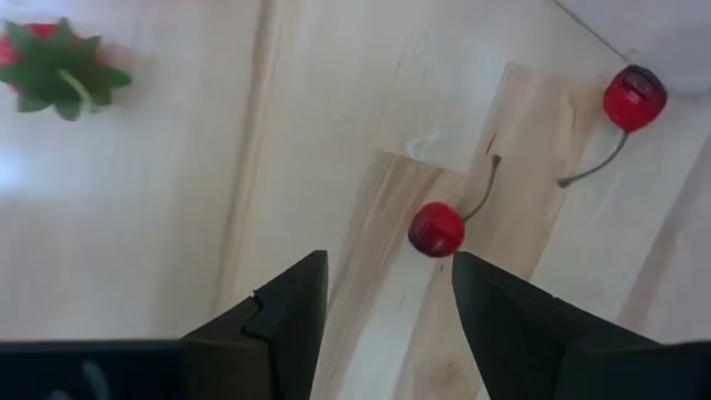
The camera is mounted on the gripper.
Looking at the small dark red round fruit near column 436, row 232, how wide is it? Roughly 22mm.
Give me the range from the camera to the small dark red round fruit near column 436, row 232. Maybe 147mm.
